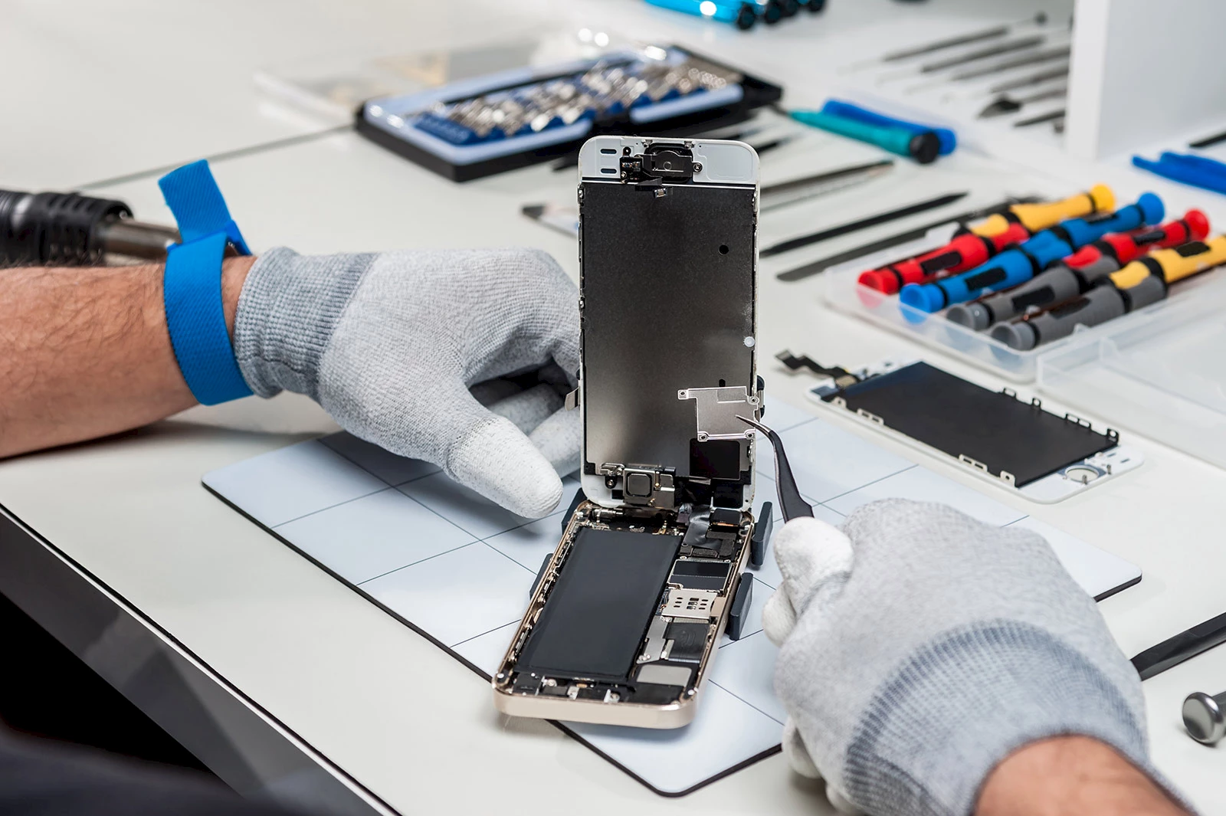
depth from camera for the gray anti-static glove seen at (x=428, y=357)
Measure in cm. Approx. 64.9 centimeters
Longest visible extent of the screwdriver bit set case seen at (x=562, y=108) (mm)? Approx. 188 millimeters
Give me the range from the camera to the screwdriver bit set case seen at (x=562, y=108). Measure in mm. Approx. 952 millimeters
